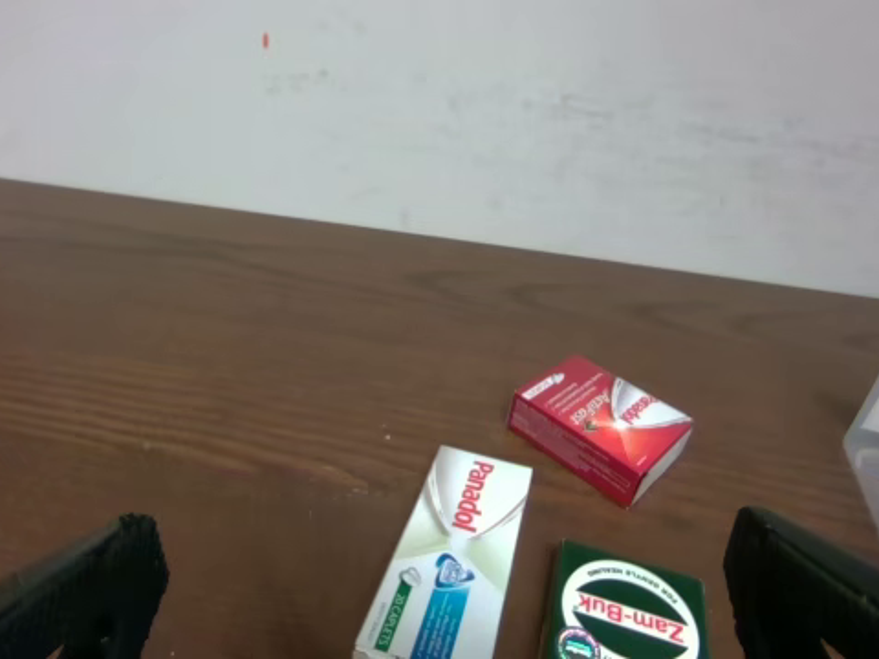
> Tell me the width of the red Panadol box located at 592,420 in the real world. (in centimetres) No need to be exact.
about 9cm
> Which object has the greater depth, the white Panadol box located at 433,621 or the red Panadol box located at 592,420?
the red Panadol box
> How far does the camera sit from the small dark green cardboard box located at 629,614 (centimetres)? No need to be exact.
about 24cm
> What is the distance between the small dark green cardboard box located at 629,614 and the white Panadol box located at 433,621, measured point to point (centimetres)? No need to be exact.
about 8cm
